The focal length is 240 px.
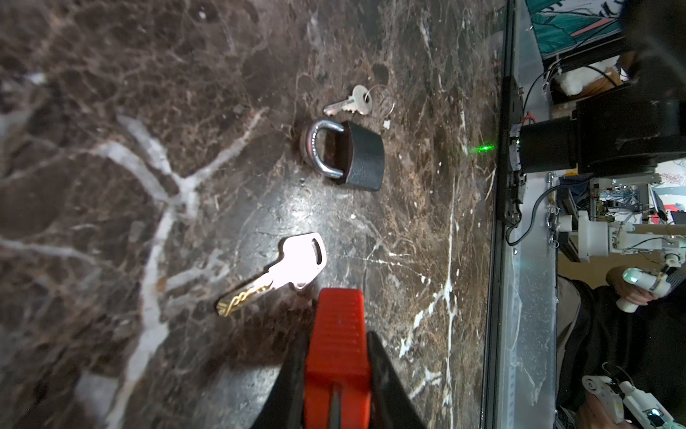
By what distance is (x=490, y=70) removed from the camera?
1.023 feet

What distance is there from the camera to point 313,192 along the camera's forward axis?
122 millimetres

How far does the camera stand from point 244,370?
9.7 cm

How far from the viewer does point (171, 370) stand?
0.081 metres

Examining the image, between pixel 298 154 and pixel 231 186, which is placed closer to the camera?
pixel 231 186

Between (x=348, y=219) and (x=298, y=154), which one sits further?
(x=348, y=219)

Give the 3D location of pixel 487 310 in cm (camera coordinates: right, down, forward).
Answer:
(18.3, 11.7, 29.0)

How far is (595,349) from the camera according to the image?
720 mm

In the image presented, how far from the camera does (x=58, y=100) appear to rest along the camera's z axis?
2.57 inches

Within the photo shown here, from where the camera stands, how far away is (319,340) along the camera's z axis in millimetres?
83

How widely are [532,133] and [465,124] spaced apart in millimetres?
123

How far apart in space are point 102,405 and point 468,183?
0.293 m

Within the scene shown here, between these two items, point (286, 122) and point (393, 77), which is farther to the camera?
point (393, 77)

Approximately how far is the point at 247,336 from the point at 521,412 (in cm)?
48.6

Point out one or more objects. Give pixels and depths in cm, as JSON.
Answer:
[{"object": "key", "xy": [293, 265], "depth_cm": 11.1}, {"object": "red padlock", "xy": [338, 334], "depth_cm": 8.6}, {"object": "black padlock", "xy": [362, 156], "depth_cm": 12.7}]

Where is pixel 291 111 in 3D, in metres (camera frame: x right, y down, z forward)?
(-0.021, -0.042, 0.114)

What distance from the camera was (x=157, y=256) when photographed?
0.261 feet

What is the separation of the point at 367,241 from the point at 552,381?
75.0 centimetres
